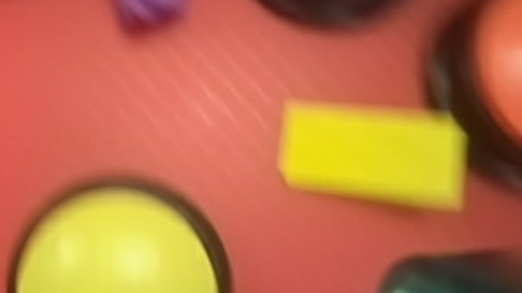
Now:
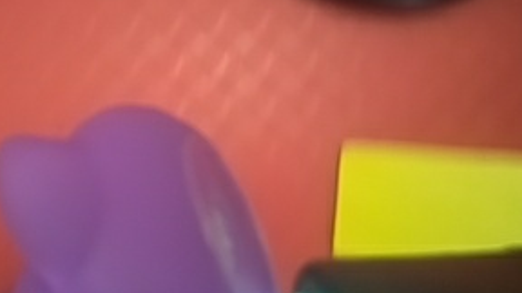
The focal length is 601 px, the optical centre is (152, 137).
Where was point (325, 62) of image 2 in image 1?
[283, 56]
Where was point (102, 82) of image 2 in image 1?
[143, 56]
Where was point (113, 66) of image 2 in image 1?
[150, 46]
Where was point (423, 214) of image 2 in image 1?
[337, 148]
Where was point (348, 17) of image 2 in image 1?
[300, 30]
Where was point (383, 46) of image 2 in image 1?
[320, 49]
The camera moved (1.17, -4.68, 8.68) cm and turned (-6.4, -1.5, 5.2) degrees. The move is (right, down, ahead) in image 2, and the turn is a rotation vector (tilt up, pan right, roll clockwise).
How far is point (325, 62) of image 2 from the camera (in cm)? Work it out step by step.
Same point in image 1: (283, 56)
Lens distortion: small
Without the rotation = (283, 56) rotated by (6.4, 1.5, -5.2) degrees = (292, -27)
Shift in y = -27 - 62 = -89 px
Pixels from centre = -27 - 137 = -164 px
Depth = (focal length · move down - pixels from centre · move ahead) / shift = (601 · (-4.68) - (-164) · 8.68) / (-89) = (-2812.68 - (-1423.52)) / (-89) = -1389.16 / (-89) = 15.6 cm
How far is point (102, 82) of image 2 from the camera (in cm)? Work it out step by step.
Same point in image 1: (143, 56)
Lens distortion: small
Without the rotation = (143, 56) rotated by (6.4, 1.5, -5.2) degrees = (148, -13)
Shift in y = -13 - 82 = -95 px
Pixels from centre = -13 - 137 = -150 px
Depth = (focal length · move down - pixels from centre · move ahead) / shift = (601 · (-4.68) - (-150) · 8.68) / (-95) = (-2812.68 - (-1302)) / (-95) = -1510.68 / (-95) = 15.9 cm
